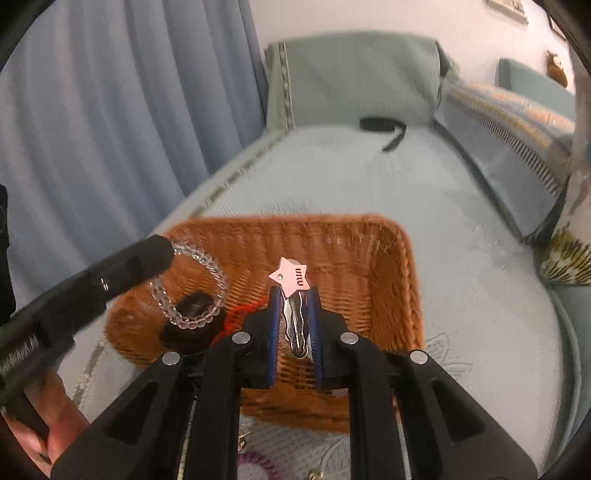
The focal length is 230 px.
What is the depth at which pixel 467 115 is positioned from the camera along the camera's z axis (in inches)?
18.19

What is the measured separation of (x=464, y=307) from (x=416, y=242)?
0.113 metres

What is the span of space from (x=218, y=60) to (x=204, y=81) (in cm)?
12.0

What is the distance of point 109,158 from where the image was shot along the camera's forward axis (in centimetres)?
38.6

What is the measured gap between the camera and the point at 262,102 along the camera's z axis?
94.9cm

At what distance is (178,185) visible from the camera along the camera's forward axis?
0.584m

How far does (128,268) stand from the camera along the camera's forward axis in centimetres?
8.1

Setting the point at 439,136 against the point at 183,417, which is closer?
the point at 183,417

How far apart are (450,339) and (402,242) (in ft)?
0.368

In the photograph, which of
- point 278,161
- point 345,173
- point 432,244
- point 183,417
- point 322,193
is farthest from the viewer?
point 278,161

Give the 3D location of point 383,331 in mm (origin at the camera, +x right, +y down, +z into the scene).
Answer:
(71, 74, 163)

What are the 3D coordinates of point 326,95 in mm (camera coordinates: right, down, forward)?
(130, -607, 818)

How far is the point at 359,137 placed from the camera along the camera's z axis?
2.204 ft

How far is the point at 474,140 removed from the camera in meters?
0.427

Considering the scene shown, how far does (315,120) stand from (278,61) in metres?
0.351

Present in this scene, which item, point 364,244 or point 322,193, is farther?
point 322,193

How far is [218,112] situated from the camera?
0.674 m
